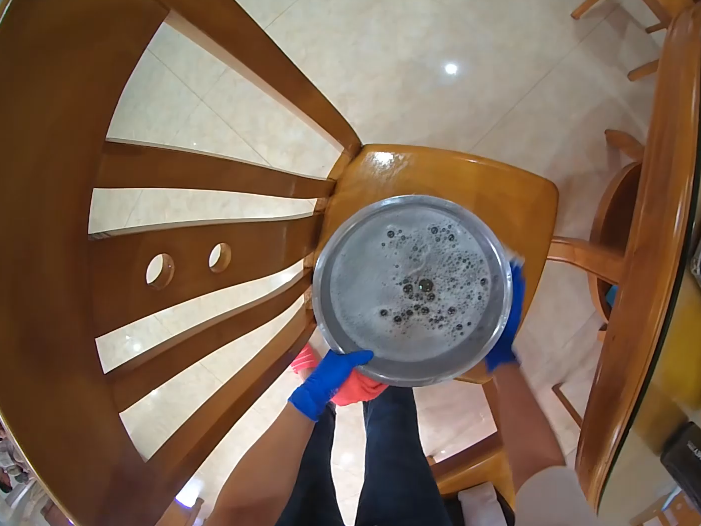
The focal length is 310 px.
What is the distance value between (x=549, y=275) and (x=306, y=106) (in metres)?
1.07

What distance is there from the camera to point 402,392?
68.5cm

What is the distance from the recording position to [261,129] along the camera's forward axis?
2.798ft

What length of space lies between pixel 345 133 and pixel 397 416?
0.55 metres

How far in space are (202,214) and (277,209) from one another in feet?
0.99

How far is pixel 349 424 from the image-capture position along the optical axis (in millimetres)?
1150

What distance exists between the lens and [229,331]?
0.32 meters

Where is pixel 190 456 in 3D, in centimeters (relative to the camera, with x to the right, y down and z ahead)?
(-16.2, 18.8, 22.9)

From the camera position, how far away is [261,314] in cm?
37.1

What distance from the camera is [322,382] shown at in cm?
42.1

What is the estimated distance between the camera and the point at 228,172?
243 mm

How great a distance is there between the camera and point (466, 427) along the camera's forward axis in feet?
3.47

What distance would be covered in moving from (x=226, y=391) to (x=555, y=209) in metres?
0.58

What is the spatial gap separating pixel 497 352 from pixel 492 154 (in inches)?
24.79

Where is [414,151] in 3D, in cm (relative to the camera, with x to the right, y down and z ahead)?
(10.3, -18.4, 47.7)

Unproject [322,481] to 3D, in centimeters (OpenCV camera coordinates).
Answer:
(-7.0, 47.8, 54.8)

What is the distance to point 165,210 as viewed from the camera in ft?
3.22

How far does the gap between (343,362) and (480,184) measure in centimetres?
35.6
